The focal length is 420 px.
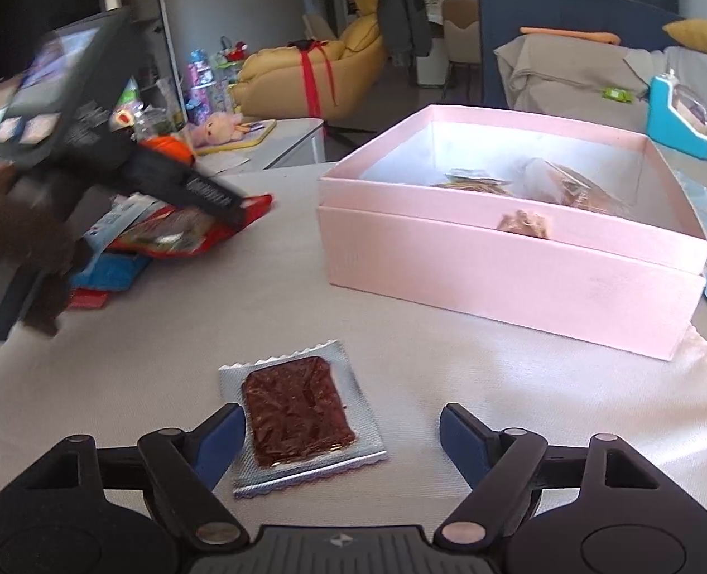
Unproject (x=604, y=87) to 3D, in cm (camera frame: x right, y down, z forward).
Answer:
(95.5, -77.6, 124.4)

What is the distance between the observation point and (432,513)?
0.421 ft

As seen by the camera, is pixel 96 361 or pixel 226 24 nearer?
pixel 96 361

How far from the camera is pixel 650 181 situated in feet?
0.818

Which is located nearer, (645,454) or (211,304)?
(645,454)

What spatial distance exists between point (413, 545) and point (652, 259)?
0.531 ft

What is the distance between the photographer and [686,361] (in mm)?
160

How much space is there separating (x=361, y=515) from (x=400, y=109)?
125.64 inches

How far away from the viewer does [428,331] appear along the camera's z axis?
0.675ft

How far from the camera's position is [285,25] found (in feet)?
14.016

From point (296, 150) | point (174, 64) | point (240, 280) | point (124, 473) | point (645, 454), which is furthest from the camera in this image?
point (174, 64)

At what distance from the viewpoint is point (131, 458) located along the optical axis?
77 millimetres

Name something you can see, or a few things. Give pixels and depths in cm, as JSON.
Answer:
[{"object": "sofa", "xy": [587, 71], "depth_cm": 126.4}, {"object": "pink box", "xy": [509, 266], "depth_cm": 18.5}]

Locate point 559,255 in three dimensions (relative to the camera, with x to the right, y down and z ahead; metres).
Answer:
(0.092, -0.015, 0.169)

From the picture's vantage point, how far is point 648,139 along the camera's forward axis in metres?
0.260

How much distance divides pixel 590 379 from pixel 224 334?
0.621 feet

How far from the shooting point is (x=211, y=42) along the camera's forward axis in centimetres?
301.7

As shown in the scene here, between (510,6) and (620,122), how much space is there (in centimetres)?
92.8
